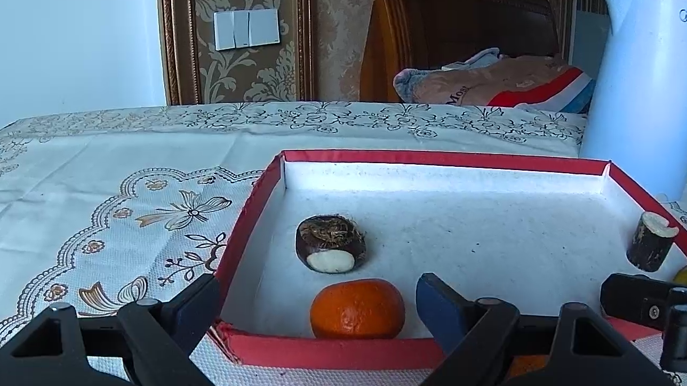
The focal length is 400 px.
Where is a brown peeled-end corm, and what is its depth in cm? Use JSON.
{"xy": [329, 244], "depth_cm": 22.9}
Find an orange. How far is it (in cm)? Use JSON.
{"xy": [368, 307], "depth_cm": 16.4}
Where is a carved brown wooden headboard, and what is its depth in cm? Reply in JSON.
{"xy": [436, 14], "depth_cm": 124.8}
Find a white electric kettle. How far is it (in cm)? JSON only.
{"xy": [649, 112], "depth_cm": 29.8}
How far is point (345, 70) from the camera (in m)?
1.20
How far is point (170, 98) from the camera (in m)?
0.81
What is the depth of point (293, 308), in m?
0.21
